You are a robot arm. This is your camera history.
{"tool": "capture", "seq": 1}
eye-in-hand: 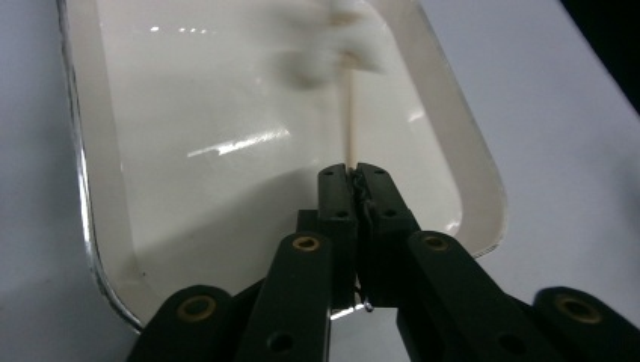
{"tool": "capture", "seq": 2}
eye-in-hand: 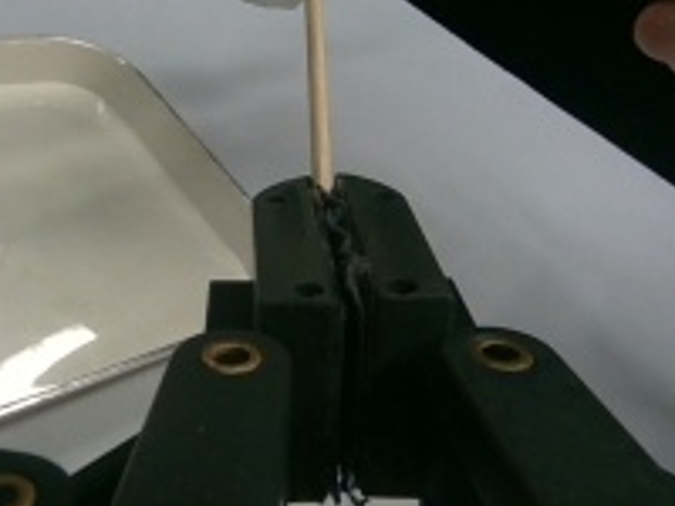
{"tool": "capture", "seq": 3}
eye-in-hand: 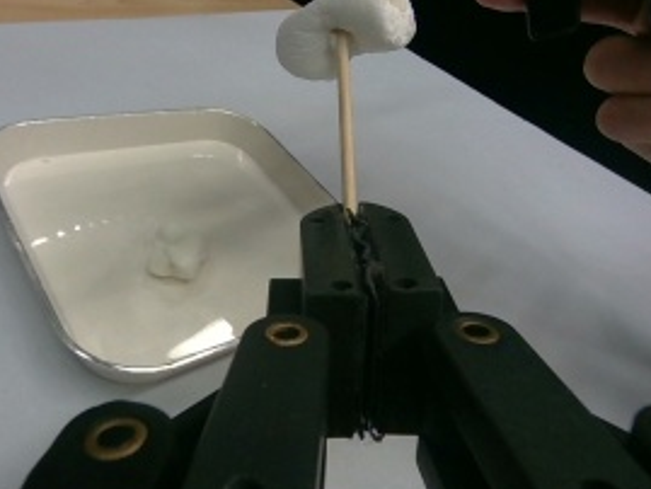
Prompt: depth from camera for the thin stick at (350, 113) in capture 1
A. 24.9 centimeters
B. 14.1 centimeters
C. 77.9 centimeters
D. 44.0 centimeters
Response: B. 14.1 centimeters

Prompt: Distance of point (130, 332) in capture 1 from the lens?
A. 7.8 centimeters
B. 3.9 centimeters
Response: A. 7.8 centimeters

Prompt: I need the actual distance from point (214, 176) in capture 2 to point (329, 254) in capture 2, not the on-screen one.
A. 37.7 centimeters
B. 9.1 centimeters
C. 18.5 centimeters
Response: C. 18.5 centimeters

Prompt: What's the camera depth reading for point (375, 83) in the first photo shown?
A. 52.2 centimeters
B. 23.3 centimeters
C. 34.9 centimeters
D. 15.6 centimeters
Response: D. 15.6 centimeters

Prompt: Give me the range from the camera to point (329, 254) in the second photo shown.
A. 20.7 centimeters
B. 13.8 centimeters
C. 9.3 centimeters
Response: C. 9.3 centimeters

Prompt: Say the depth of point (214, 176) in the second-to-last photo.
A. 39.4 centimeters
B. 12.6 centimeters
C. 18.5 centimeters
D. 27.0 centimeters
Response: D. 27.0 centimeters

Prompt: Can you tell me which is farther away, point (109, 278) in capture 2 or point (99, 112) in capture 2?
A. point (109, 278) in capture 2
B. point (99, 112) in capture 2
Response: B. point (99, 112) in capture 2

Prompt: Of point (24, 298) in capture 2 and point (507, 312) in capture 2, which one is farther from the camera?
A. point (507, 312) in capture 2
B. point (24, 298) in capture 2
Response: A. point (507, 312) in capture 2

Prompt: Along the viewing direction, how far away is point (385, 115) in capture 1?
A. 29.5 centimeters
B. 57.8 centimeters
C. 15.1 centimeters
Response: C. 15.1 centimeters

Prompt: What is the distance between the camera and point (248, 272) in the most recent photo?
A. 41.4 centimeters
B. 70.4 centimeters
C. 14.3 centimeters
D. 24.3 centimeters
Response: D. 24.3 centimeters

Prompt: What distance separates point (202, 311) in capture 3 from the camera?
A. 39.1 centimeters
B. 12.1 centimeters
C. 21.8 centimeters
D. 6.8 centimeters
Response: C. 21.8 centimeters

